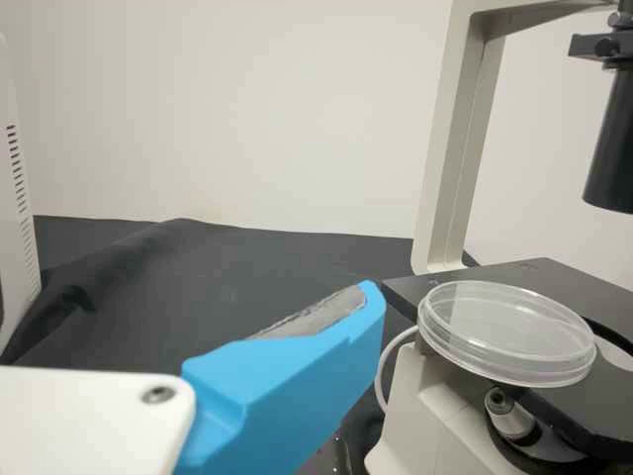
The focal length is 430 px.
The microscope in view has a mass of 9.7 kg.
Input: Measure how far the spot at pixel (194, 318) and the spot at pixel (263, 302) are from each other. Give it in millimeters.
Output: 105 millimeters
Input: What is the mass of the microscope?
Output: 9.7 kg
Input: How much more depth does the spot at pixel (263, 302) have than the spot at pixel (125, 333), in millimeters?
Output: 89 millimeters
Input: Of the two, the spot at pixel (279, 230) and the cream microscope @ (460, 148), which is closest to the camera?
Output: The cream microscope @ (460, 148)
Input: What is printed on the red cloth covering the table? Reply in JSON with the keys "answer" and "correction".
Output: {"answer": null, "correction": "The cloth covering the table is black, not red, and no print can be seen on it."}
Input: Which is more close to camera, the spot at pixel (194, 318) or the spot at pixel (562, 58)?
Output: The spot at pixel (194, 318)
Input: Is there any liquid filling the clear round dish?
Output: No, it looks empty.
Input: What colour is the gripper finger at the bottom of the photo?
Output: Bright blue
